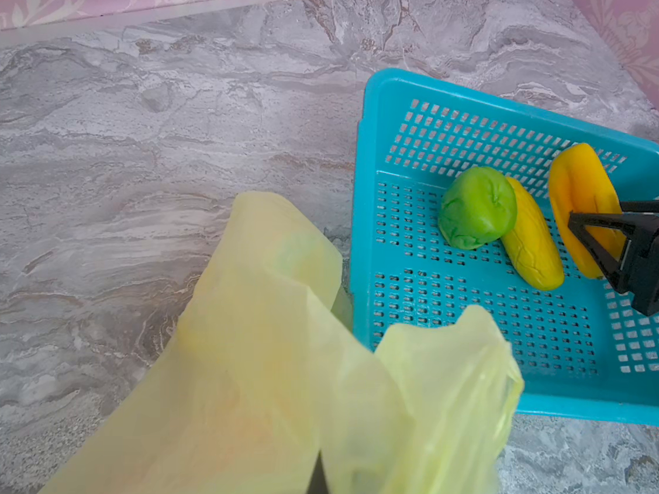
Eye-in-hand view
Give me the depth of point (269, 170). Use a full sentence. The camera depth at point (269, 170) is 40.6 cm.
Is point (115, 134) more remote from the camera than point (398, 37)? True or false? false
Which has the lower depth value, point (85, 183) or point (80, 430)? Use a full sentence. Depth-wise, of point (85, 183) and point (80, 430), the nearer is point (80, 430).
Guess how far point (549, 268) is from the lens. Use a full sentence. Relative to the camera, point (549, 268) sits at a depth of 40.0 cm.
